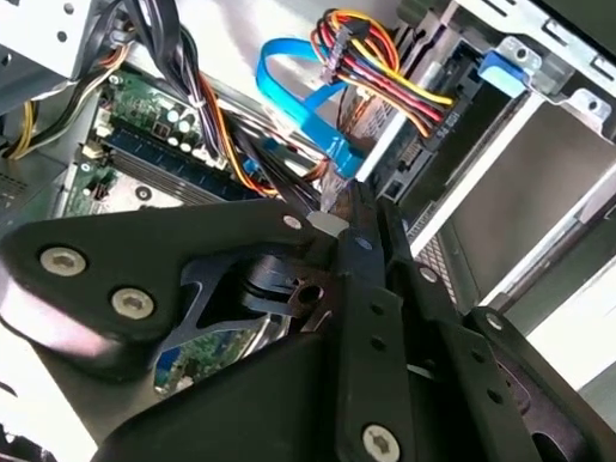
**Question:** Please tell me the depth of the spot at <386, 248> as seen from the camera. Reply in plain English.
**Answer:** Roughly 14.1 cm.

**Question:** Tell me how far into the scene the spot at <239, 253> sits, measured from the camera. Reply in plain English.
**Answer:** Depth: 10.2 cm.

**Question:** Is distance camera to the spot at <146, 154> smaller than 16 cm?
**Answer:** nope

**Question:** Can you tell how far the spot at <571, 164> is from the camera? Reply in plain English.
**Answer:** Estimated at 22.9 cm.

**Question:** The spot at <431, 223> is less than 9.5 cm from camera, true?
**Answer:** nope

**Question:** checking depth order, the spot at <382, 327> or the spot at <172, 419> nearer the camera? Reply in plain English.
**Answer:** It's the spot at <172, 419>.

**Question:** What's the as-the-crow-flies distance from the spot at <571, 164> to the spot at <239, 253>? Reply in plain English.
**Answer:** It's about 19.6 cm.

